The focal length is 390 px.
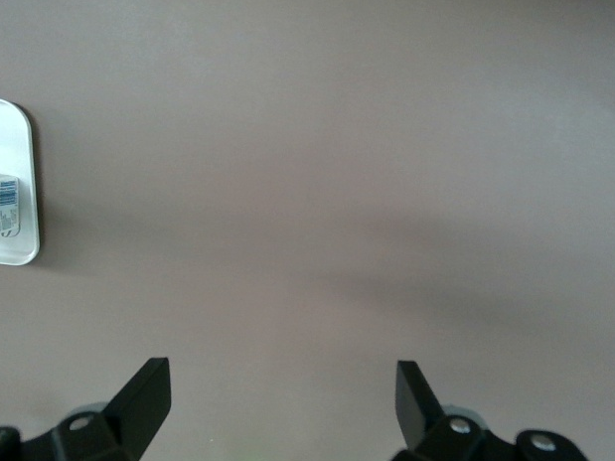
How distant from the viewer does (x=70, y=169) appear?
1.662 feet

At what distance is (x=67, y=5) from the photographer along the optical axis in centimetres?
45.3

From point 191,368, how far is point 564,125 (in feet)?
2.028

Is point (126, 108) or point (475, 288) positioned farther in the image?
point (475, 288)

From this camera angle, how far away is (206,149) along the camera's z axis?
49.6cm

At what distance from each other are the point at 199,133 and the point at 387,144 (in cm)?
24.1

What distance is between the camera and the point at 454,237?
52.0 cm

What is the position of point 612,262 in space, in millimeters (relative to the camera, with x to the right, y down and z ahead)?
(425, 45, 525)

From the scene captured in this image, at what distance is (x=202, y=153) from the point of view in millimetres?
497

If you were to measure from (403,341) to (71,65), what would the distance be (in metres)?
0.575

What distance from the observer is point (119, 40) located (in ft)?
1.515

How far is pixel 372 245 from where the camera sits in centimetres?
52.6

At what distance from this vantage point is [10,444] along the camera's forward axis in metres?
0.099

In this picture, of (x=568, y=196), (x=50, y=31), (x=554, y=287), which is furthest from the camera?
(x=554, y=287)

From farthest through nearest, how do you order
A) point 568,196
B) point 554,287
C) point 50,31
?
point 554,287 → point 568,196 → point 50,31

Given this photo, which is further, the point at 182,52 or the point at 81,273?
the point at 81,273

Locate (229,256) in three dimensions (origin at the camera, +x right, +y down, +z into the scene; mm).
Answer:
(-109, 36, 536)

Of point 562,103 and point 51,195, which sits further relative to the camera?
point 51,195

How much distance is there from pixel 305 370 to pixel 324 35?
463mm

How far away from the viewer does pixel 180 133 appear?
1.611 feet

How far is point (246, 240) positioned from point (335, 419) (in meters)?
0.324

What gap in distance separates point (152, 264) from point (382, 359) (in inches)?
14.24

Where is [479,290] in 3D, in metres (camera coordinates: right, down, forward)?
(0.244, 0.085, 0.541)
